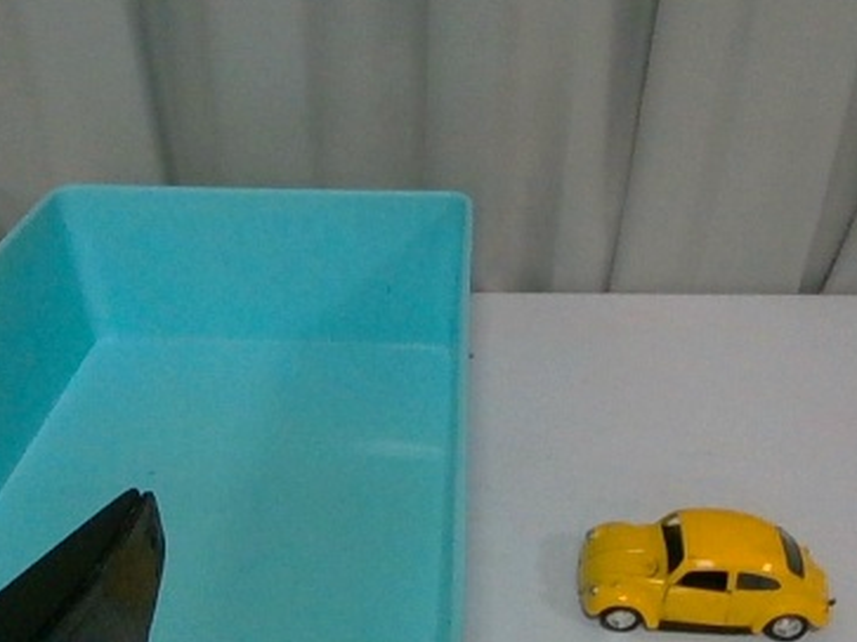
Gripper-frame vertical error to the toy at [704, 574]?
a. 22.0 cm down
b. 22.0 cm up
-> a
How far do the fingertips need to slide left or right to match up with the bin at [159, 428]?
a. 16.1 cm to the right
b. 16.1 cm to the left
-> b
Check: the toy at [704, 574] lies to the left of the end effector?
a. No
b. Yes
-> a
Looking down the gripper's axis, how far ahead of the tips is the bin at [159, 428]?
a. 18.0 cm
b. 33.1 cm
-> b
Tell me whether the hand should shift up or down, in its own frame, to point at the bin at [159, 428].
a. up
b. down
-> b
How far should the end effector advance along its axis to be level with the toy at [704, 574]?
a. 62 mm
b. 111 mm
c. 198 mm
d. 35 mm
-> c
